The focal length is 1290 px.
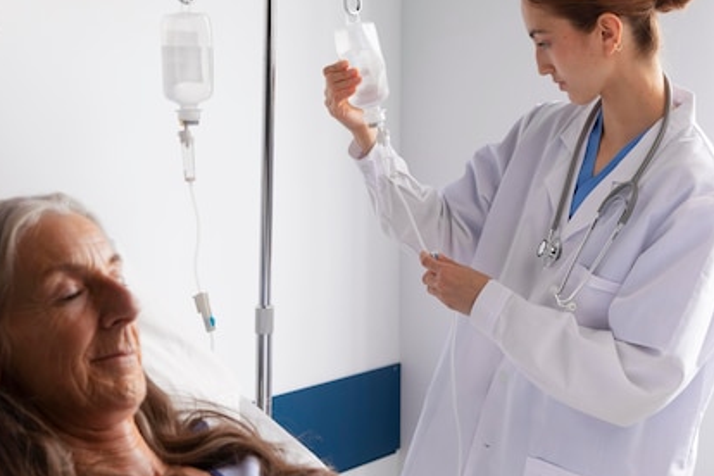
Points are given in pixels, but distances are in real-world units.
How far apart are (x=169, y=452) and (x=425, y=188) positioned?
0.86 m

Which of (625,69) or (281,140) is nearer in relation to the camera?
(625,69)

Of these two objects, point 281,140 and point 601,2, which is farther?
point 281,140

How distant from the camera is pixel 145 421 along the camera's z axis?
5.45 ft

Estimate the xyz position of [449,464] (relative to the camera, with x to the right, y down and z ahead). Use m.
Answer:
(0.16, 0.39, 2.20)

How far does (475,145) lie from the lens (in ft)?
10.5

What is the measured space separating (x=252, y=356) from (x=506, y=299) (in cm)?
89

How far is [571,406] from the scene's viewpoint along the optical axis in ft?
6.59

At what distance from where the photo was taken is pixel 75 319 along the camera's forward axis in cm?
152

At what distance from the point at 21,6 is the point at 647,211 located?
1.08 metres

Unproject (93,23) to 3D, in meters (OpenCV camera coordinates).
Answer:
(-0.47, -0.38, 2.31)

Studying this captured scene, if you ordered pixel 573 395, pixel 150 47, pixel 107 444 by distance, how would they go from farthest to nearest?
pixel 150 47 > pixel 573 395 > pixel 107 444

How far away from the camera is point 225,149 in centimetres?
266

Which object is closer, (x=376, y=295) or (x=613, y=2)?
(x=613, y=2)

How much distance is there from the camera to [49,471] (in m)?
1.44

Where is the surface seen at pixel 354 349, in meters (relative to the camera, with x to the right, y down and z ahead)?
(-0.01, 0.27, 3.15)

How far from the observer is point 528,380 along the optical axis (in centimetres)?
212

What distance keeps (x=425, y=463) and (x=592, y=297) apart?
42cm

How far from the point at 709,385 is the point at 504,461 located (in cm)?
36

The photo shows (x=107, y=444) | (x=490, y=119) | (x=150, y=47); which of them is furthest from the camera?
(x=490, y=119)

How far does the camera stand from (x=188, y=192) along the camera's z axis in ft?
8.41

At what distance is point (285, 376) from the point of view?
2870 mm

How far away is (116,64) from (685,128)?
1024mm
